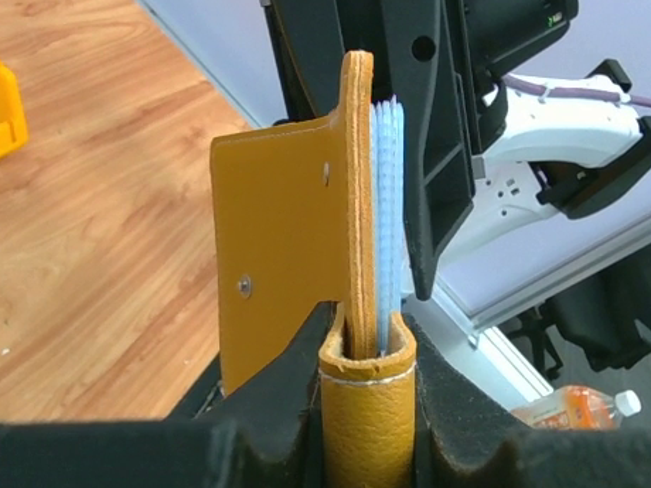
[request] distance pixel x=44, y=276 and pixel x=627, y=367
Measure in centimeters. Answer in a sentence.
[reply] The direct distance between pixel x=44, y=276 and pixel x=627, y=367 works out to 239.4 centimeters.
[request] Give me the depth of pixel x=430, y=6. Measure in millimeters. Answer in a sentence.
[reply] Pixel x=430, y=6 appears at a camera distance of 191 millimeters.
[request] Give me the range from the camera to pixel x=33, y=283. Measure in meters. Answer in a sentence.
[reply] The z-distance from the camera to pixel x=33, y=283 is 0.562 meters.
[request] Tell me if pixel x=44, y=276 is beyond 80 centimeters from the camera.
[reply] no
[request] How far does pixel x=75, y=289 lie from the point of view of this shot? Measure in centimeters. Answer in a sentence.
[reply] Pixel x=75, y=289 appears at a camera distance of 58.5 centimeters.
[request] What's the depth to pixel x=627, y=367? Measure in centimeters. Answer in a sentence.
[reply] The camera is separated from pixel x=627, y=367 by 239.2 centimeters.
